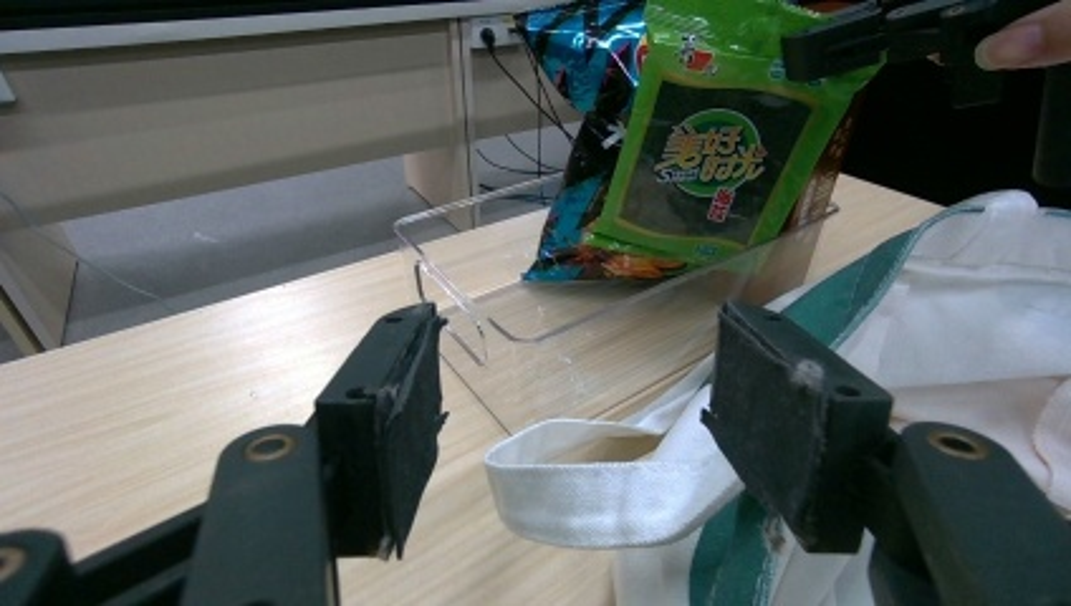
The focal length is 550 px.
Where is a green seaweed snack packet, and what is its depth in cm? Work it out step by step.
Location: (731, 127)
Endpoints: (634, 110), (820, 156)
Apparent size = sqrt((820 - 634)^2 + (156 - 110)^2) = 192 px
Physical size: about 10.9 cm
Depth = focal length * physical size / apparent size = 550 * 10.9 / 192 = 31.2 cm
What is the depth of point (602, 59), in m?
0.319
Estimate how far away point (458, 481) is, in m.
0.278
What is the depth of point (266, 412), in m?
0.317
